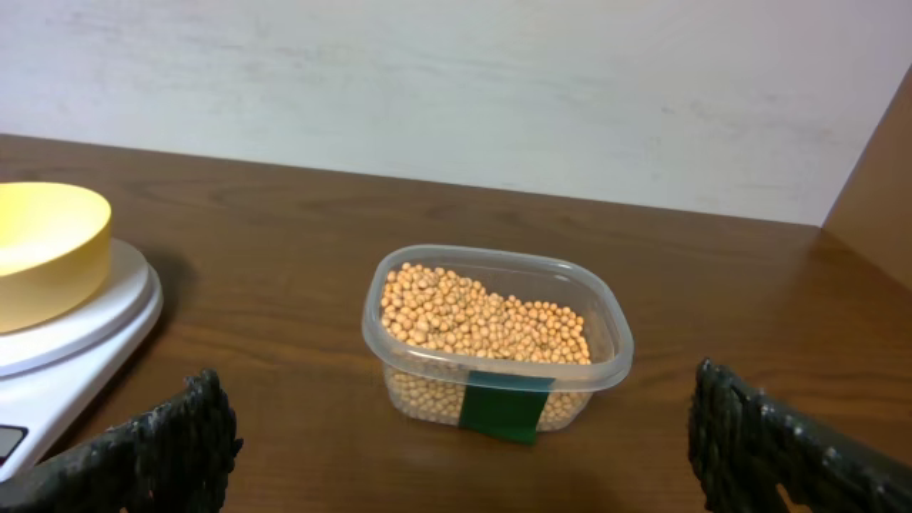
how far sideways is the pale-yellow bowl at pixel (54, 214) from the tool tip
[centimetres]
Left 27.4 cm
does the scale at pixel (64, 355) fall within 10 cm of gripper tips
Return a boolean.
False
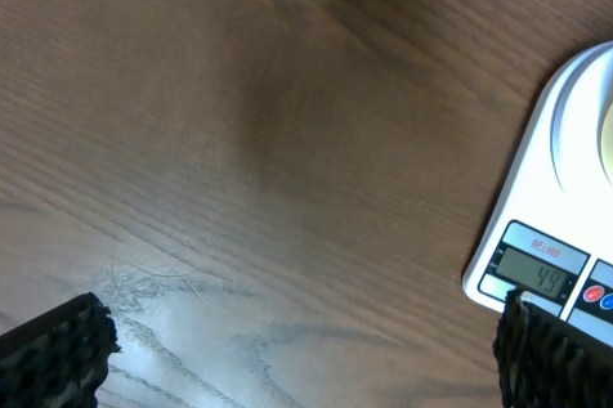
how far sideways is the white scale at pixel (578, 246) from the tool tip
[centimetres]
Right 18.7 cm
